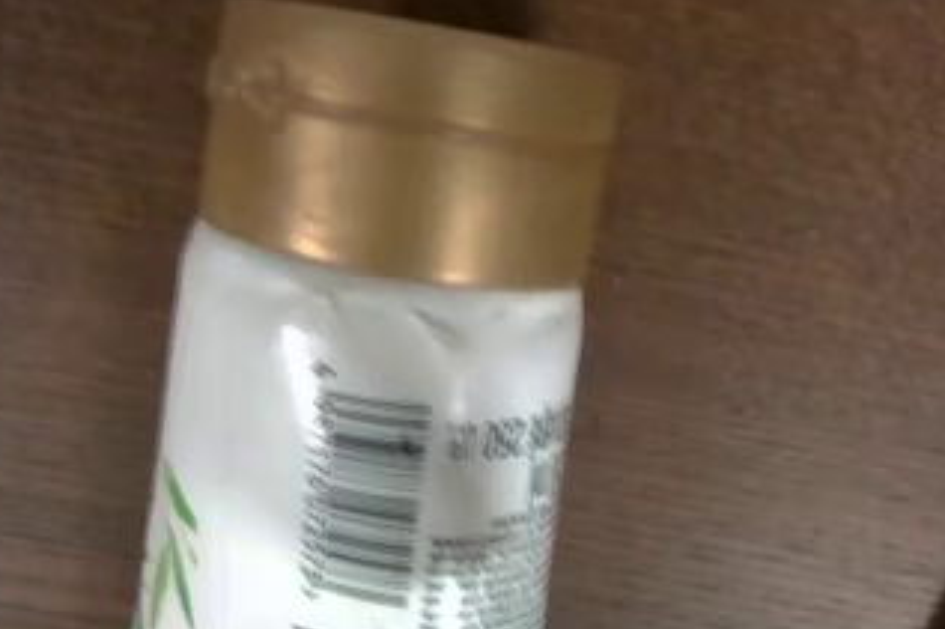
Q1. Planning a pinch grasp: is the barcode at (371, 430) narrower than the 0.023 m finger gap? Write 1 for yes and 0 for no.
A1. 1

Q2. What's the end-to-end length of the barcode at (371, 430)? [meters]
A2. 0.025 m

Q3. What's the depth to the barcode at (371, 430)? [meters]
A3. 0.113 m

